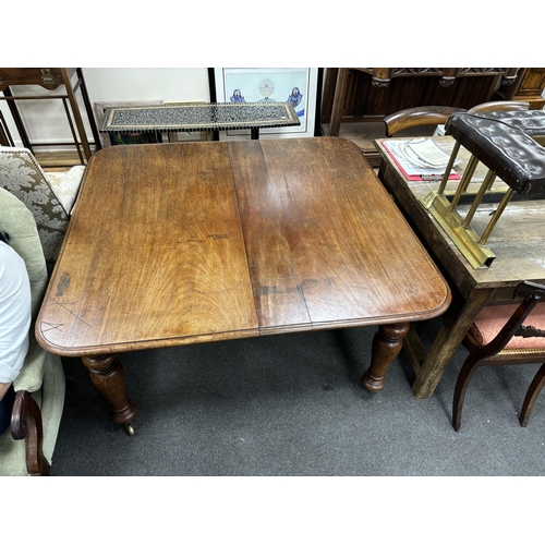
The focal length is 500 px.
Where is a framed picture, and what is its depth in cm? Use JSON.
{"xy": [268, 93], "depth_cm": 273.0}
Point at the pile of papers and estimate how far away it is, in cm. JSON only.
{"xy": [420, 158], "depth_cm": 171.7}
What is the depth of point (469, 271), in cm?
136.4
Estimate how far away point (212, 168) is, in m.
1.73
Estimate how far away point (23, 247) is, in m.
1.38
